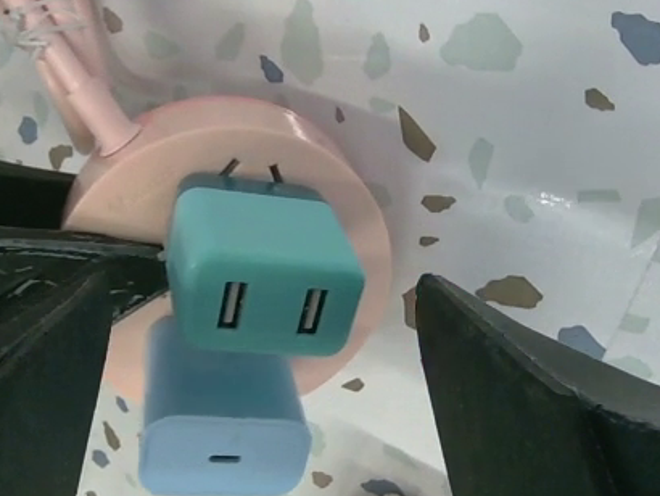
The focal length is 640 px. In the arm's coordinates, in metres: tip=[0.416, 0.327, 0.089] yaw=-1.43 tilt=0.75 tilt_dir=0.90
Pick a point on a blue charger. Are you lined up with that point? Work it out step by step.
Blue charger: pixel (224, 434)
Spot straight below the gripper: (261, 290)
Error right in the picture ≈ -0.003 m
Error up in the picture ≈ -0.035 m
Picture right, in the arm's axes = (cos(yaw), sin(yaw)) = (cos(-1.43), sin(-1.43)) = (0.140, -0.990)
Picture up, in the arm's axes = (-sin(yaw), cos(yaw)) = (0.990, 0.140)
Move = error right × picture right + error up × picture up = -0.003 × (0.140, -0.990) + (-0.035) × (0.990, 0.140) = (-0.035, -0.002) m
Goal = tip + move = (0.416, 0.327) + (-0.035, -0.002) = (0.381, 0.325) m
Distance to move = √((-0.035)² + (-0.002)²) = 0.035 m
Lined up (within 0.02 m)? 0.035 ≥ 0.02, so no
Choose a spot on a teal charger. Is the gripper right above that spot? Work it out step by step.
Teal charger: pixel (266, 276)
Spot straight below the gripper: (261, 290)
Error right in the picture ≈ 0.009 m
Error up in the picture ≈ 0.011 m
Picture right, in the arm's axes = (cos(yaw), sin(yaw)) = (cos(-1.43), sin(-1.43)) = (0.140, -0.990)
Picture up, in the arm's axes = (-sin(yaw), cos(yaw)) = (0.990, 0.140)
Move = error right × picture right + error up × picture up = 0.009 × (0.140, -0.990) + 0.011 × (0.990, 0.140) = (0.012, -0.007) m
Goal = tip + move = (0.416, 0.327) + (0.012, -0.007) = (0.428, 0.320) m
Distance to move = √(0.012² + (-0.007)²) = 0.014 m
Lined up (within 0.02 m)? 0.014 < 0.02, so yes
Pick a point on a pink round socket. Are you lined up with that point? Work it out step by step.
Pink round socket: pixel (123, 192)
Spot straight below the gripper: (261, 290)
Error right in the picture ≈ -0.043 m
Error up in the picture ≈ 0.016 m
Picture right, in the arm's axes = (cos(yaw), sin(yaw)) = (cos(-1.43), sin(-1.43)) = (0.140, -0.990)
Picture up, in the arm's axes = (-sin(yaw), cos(yaw)) = (0.990, 0.140)
Move = error right × picture right + error up × picture up = -0.043 × (0.140, -0.990) + 0.016 × (0.990, 0.140) = (0.010, 0.045) m
Goal = tip + move = (0.416, 0.327) + (0.010, 0.045) = (0.426, 0.372) m
Distance to move = √(0.010² + 0.045²) = 0.046 m
Lined up (within 0.02 m)? 0.046 ≥ 0.02, so no
